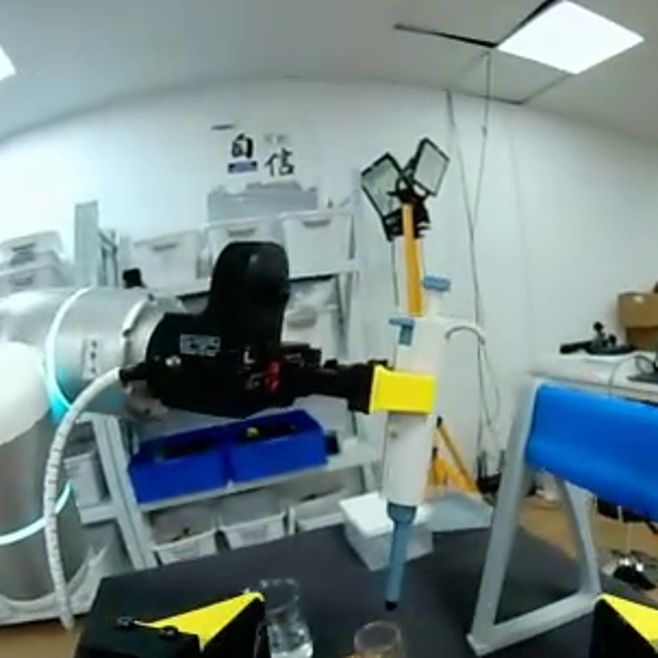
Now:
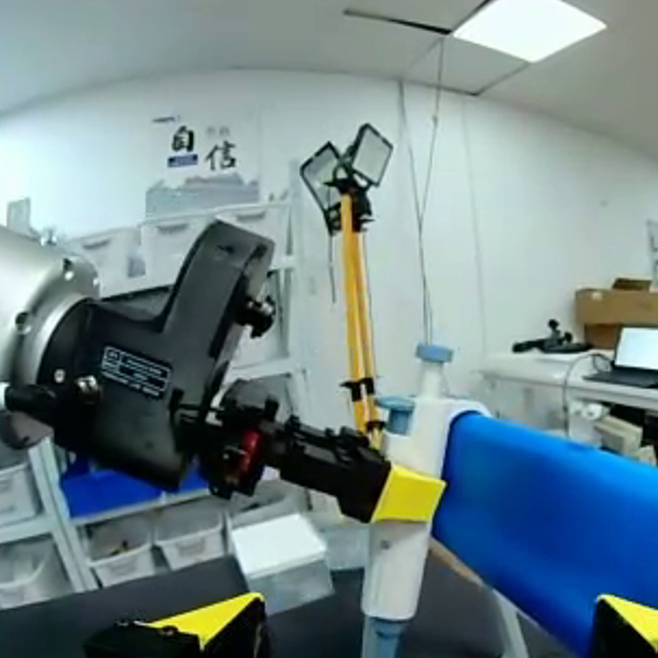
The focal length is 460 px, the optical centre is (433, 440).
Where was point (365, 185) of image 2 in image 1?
[424, 195]
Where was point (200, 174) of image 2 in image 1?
[260, 180]
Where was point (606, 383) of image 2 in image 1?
[649, 383]
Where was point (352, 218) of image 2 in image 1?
[413, 225]
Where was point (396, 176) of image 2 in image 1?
[449, 184]
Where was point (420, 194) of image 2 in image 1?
[471, 201]
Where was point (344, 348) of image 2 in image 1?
hidden
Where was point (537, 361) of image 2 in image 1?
[583, 362]
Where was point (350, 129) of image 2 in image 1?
[407, 140]
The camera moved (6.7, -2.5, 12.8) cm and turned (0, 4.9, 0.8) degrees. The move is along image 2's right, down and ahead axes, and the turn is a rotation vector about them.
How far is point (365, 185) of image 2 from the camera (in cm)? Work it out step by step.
Match in image 1: (424, 195)
Lens distortion: too large to triangulate
Estimated depth ~ 163.0 cm
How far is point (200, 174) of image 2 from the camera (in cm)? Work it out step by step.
Match in image 1: (260, 180)
Lens distortion: too large to triangulate
Estimated depth ~ 179.7 cm
